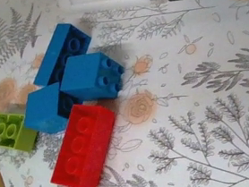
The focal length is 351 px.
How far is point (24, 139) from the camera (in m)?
0.32
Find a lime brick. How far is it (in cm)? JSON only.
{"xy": [5, 130], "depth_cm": 32.8}
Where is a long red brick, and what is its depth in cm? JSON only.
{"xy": [83, 146], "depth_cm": 27.3}
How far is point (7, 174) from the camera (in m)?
0.33
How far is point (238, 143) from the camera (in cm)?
23.8
